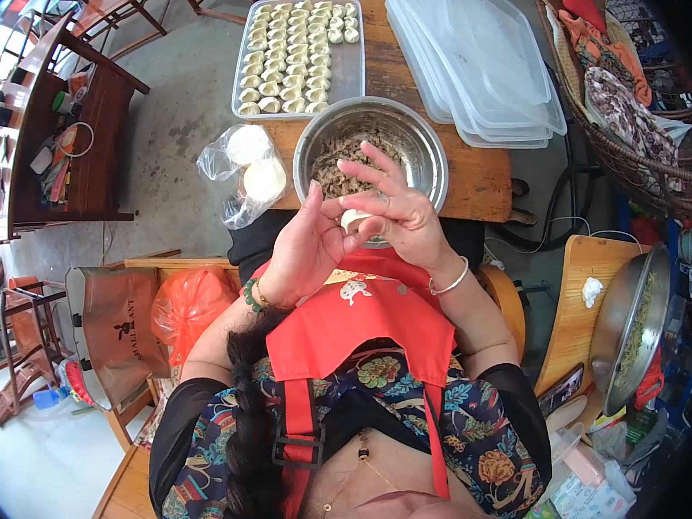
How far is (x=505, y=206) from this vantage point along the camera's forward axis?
50.8 cm

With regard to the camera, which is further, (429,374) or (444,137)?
(444,137)

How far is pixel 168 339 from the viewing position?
499mm

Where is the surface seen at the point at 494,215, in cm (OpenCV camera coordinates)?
(32.4, -9.2, 50.6)

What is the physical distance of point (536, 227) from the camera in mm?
1082

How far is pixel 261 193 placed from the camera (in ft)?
1.382

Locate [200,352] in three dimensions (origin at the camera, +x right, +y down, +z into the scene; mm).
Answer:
(-205, 135, 323)

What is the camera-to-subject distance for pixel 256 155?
1.394ft

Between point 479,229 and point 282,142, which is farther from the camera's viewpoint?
point 479,229

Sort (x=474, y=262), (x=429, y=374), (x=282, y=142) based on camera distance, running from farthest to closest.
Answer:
(x=474, y=262) → (x=282, y=142) → (x=429, y=374)

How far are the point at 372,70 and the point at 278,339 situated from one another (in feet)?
1.746

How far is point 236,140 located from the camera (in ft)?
1.389

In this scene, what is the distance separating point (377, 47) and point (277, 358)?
0.613m

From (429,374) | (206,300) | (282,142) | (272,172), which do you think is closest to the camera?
(429,374)

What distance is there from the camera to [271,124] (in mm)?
459

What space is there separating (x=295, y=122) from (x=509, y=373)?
21.47 inches

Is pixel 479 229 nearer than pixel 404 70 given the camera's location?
No

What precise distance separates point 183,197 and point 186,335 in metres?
0.753

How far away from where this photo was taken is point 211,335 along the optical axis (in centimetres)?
32.4

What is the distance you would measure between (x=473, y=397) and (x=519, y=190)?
1.197m

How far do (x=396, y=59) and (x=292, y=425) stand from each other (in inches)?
25.60

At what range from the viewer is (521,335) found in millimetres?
491

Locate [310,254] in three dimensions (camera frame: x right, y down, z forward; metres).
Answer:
(-0.038, -0.005, 0.282)
